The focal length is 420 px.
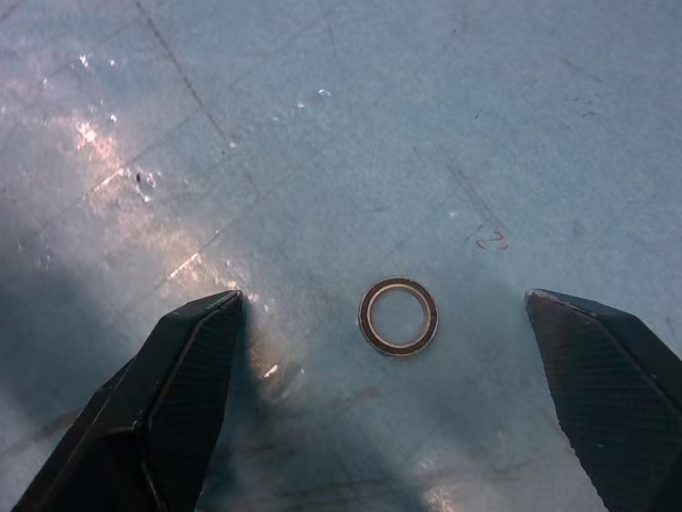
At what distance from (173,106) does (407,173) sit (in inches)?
2.79

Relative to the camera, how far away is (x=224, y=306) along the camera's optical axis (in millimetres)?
86

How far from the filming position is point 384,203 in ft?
0.381

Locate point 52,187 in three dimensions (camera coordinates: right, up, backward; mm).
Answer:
(-77, 19, -110)

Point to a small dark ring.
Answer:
(396,316)

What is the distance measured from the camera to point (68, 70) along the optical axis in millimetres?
119

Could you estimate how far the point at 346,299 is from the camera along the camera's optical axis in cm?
10.8

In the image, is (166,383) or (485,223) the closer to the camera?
(166,383)

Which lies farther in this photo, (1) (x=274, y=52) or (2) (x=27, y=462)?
(1) (x=274, y=52)

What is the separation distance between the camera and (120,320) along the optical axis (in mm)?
103

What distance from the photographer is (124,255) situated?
0.351 feet

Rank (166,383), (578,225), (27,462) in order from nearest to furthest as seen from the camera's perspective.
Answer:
(166,383)
(27,462)
(578,225)

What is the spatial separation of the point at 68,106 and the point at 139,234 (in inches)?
1.78

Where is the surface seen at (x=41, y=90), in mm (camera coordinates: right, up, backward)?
(-86, 48, -117)

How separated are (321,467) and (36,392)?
0.070 metres

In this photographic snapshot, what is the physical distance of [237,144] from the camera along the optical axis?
11.8cm

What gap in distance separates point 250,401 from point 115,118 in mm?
87

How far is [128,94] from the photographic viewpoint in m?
0.119
